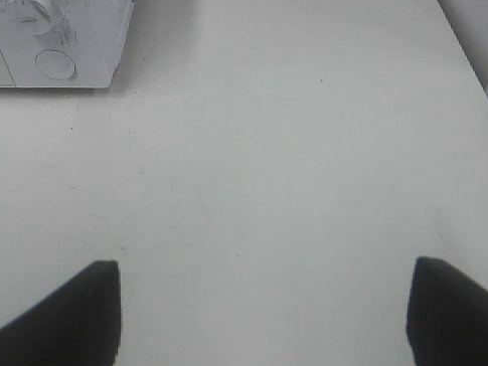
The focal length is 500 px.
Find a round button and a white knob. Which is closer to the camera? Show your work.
Round button: at (54, 63), depth ≈ 48.5 cm
White knob: at (34, 10), depth ≈ 42.4 cm
Depths: 42.4 < 48.5
Answer: white knob
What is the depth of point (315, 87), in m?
0.549
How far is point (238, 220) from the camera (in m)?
0.428
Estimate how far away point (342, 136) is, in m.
0.501
